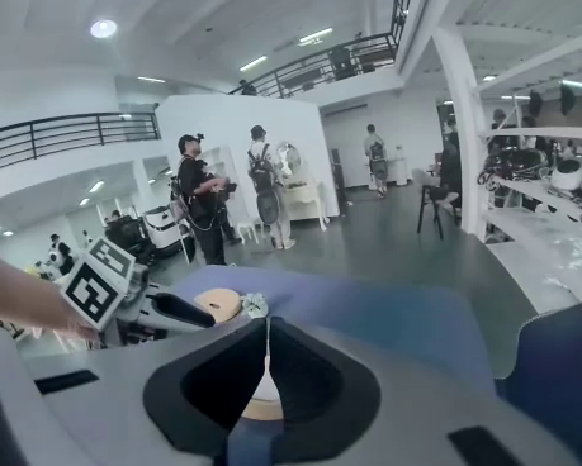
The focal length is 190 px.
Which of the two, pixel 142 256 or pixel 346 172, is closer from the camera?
pixel 142 256

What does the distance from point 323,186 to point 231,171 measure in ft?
6.011

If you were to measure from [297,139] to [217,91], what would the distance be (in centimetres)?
507.1

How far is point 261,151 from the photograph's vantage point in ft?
8.161

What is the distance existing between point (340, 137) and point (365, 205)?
89.17 inches

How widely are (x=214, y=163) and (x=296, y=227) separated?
2051 mm

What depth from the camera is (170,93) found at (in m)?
4.553

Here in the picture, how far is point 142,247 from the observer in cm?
286.8

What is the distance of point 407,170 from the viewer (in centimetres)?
467.4

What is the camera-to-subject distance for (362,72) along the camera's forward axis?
11.577ft

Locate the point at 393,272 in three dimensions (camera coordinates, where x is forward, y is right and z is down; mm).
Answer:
(1785, 1012, 397)

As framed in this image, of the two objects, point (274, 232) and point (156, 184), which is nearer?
point (274, 232)

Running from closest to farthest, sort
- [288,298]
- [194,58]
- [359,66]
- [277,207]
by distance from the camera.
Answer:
[288,298] → [277,207] → [359,66] → [194,58]

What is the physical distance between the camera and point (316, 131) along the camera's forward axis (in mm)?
2961

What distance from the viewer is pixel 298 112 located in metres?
2.892

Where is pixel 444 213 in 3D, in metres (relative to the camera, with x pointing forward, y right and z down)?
(2.629, 2.431, -0.276)

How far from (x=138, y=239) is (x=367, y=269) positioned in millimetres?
3845

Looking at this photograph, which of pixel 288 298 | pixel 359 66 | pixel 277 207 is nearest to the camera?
pixel 288 298

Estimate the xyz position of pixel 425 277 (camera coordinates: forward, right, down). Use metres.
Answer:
(1.590, 1.242, 0.423)

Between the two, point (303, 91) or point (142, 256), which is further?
point (303, 91)

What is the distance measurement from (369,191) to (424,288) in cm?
480.9

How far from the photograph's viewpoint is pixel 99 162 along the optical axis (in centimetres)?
261.0

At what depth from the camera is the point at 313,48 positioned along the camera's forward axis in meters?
5.214
